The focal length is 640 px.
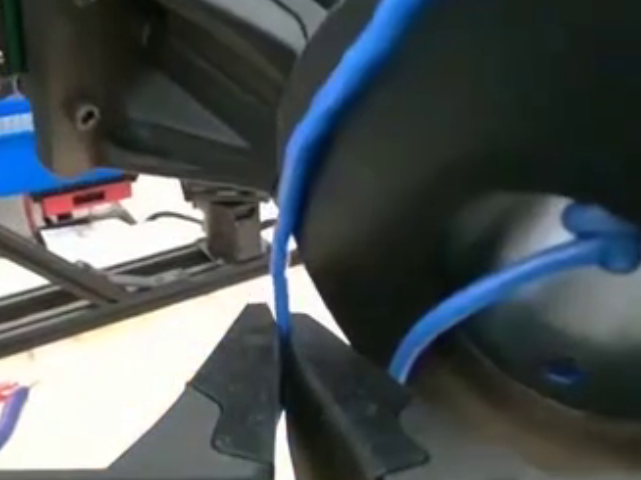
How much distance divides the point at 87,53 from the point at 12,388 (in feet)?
1.446

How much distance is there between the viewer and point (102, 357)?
0.516 m

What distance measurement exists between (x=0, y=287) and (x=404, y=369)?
60.4cm

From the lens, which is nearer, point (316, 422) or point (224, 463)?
point (224, 463)

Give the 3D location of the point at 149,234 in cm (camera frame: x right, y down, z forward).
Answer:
(-19.2, -0.6, 69.3)

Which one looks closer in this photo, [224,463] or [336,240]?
[224,463]

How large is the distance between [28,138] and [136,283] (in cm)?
136.5

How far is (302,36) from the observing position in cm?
9.1

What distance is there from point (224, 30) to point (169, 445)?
2.31 inches

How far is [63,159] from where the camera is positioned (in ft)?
0.359

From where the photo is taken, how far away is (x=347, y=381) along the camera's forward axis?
0.079m

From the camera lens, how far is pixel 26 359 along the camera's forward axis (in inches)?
20.01

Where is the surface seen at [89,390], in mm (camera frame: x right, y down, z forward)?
(-182, 119, 479)

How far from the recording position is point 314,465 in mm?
83

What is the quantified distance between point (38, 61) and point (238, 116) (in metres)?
0.033

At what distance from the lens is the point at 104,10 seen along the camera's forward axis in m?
0.094

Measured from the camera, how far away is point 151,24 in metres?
0.102

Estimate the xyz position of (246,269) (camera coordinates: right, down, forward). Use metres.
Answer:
(-0.075, 0.029, 0.619)

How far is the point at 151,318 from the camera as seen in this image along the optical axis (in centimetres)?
56.6

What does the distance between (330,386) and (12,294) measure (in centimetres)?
56.0
